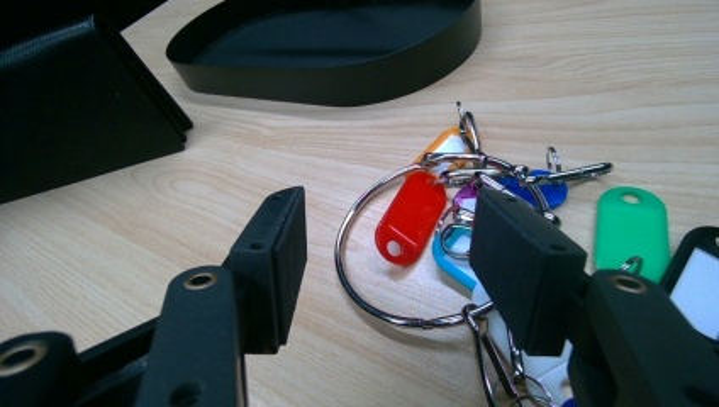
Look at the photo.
Planning a pinch grasp: is the red tag located at (406, 228) narrower than the 1 centimeter finger gap? True or false?
=> false
I want to know how far the green tag located at (633, 224) is from the camera. Answer in a sentence.
=> It's 13.5 centimeters away.
How far is the black wallet located at (94, 119) away from the green tag located at (633, 224)? Tell me briefly.
=> approx 31.5 centimeters
